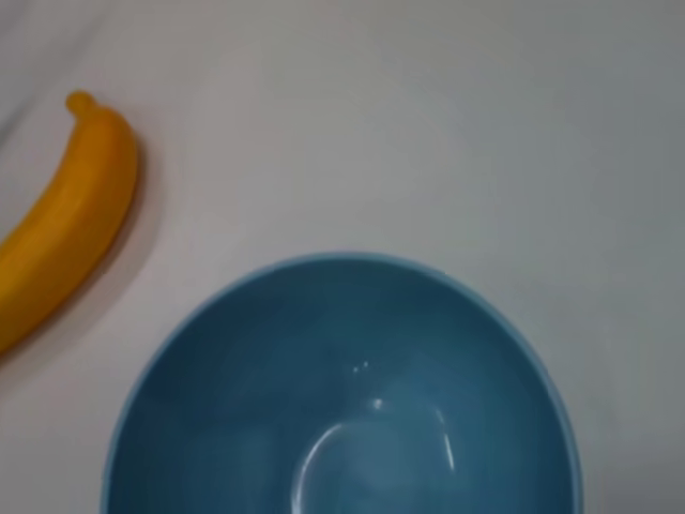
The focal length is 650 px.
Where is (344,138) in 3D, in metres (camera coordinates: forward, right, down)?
(0.340, -0.003, -0.063)

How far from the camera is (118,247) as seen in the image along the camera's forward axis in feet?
1.15

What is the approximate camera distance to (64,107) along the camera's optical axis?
15.79 inches

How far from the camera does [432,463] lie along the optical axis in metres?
0.26

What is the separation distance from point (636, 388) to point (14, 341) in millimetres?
296

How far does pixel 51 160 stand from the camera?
386mm

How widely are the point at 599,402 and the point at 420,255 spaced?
0.10 meters

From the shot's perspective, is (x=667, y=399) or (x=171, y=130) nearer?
(x=667, y=399)

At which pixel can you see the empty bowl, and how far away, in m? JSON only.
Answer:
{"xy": [343, 396], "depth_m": 0.275}

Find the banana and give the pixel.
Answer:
[59, 245]

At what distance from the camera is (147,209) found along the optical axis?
0.35m

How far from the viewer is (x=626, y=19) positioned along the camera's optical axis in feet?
1.07

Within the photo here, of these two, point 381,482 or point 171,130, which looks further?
point 171,130

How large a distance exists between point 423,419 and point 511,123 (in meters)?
0.15

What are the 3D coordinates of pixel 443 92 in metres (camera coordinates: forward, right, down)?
(0.337, 0.049, -0.086)

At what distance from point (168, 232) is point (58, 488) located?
133 millimetres

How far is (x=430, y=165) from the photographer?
1.054ft

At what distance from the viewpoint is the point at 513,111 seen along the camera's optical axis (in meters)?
0.32

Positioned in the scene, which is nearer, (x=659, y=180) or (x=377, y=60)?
(x=659, y=180)
